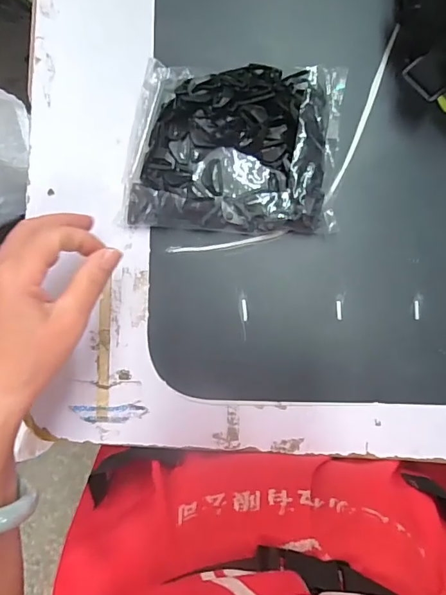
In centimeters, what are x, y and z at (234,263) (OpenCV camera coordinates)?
(1.0, -2.9, 39.0)

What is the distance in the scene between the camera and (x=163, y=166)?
0.389 metres

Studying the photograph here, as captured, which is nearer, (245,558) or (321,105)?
(245,558)

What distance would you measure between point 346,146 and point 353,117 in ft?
0.086

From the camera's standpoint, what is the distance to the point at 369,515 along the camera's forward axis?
1.025ft

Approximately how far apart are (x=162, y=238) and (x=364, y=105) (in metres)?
0.207

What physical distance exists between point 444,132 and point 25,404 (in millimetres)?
382

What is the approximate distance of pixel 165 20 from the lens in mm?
414

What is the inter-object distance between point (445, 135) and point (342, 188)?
3.80 inches

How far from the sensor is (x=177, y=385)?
392 mm

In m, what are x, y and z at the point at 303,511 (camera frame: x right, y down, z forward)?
(0.054, 0.142, 0.306)

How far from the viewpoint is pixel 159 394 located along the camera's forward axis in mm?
392

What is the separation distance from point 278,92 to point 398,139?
109 mm

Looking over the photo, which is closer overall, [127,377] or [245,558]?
[245,558]

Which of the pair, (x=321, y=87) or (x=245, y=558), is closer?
(x=245, y=558)

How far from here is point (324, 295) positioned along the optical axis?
0.388 metres

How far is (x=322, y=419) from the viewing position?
382mm

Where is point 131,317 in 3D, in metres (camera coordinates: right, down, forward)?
(-0.079, 0.017, 0.396)

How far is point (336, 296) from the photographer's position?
1.268ft

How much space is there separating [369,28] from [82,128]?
265 mm

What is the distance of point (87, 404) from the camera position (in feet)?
1.292
